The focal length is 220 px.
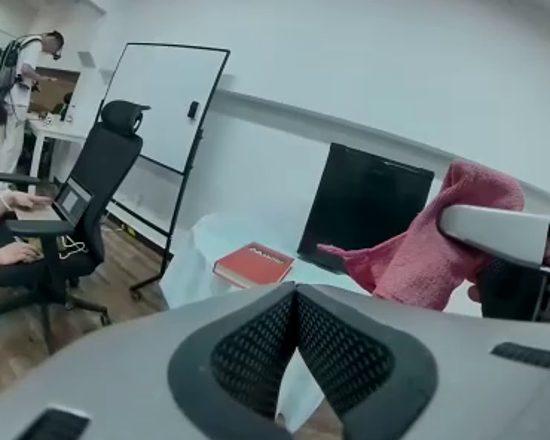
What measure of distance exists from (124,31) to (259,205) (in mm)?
2533

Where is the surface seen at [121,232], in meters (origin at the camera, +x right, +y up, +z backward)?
(-1.534, -0.181, -2.083)

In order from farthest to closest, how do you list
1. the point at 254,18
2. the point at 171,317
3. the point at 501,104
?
the point at 254,18 → the point at 501,104 → the point at 171,317

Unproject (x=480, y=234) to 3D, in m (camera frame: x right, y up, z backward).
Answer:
(0.131, -0.016, -0.114)

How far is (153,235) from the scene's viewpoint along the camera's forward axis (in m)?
2.05

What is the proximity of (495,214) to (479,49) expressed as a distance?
1.85m

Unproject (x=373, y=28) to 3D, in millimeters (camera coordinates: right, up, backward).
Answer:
(664, 1272, -1075)

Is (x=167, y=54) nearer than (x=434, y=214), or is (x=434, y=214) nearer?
(x=434, y=214)

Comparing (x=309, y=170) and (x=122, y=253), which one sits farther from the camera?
(x=122, y=253)

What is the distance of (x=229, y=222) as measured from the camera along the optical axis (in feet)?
3.63

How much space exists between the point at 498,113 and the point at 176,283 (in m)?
2.02

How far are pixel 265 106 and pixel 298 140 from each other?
372mm

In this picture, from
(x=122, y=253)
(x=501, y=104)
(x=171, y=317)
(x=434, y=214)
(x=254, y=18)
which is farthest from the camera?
(x=122, y=253)

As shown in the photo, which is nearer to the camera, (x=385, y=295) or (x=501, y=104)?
(x=385, y=295)

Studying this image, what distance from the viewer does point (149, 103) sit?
1.46 m

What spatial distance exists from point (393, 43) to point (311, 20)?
62.0 cm

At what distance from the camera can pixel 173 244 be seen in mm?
1909

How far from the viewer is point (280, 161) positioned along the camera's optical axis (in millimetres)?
1536

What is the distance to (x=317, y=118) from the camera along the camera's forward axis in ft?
4.63

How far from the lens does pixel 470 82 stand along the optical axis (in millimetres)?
956

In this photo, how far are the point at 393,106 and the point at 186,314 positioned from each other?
1.49 meters

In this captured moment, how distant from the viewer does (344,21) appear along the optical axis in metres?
1.12

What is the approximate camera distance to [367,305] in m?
0.09
